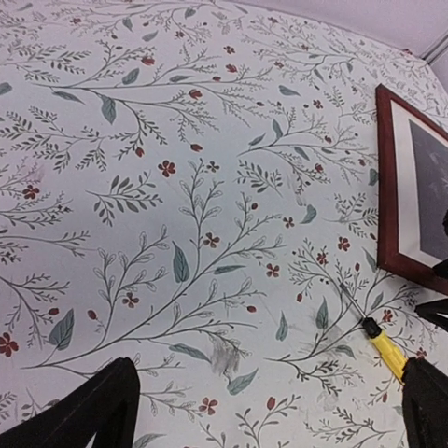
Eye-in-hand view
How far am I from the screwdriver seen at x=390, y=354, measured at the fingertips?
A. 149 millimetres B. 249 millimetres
B
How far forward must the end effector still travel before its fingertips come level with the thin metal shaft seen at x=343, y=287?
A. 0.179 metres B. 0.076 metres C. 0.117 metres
A
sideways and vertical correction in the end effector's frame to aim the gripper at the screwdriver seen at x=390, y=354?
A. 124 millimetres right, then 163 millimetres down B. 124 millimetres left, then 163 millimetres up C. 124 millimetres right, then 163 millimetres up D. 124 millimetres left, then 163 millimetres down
A
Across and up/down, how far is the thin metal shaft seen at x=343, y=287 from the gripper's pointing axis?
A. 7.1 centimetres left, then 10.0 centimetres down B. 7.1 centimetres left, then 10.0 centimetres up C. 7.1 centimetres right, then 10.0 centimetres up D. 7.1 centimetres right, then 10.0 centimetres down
D
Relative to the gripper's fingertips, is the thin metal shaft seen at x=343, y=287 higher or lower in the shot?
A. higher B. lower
A
